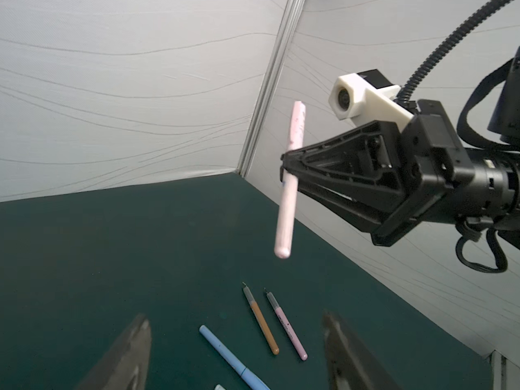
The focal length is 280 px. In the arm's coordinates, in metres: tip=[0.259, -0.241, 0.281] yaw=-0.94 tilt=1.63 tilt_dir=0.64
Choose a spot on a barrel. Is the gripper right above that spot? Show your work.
Barrel: at (285, 219)
Going straight down, the gripper lands: below the image
Gap right in the image ≈ 0.041 m
Gap up in the image ≈ 0.095 m
Image right, in the arm's axes = (cos(yaw), sin(yaw)) = (cos(-0.94), sin(-0.94)) = (0.590, -0.808)
Image up, in the arm's axes = (-sin(yaw), cos(yaw)) = (0.808, 0.590)
Move = gap right * image right + gap up * image up = 0.041 * (0.590, -0.808) + 0.095 * (0.808, 0.590) = (0.101, 0.023) m
New position = tip + move = (0.259, -0.241) + (0.101, 0.023) = (0.360, -0.218) m
Distance to move = sqrt(0.101^2 + 0.023^2) = 0.104 m
Lined up (within 0.02 m)? 0.104 >= 0.02, so no
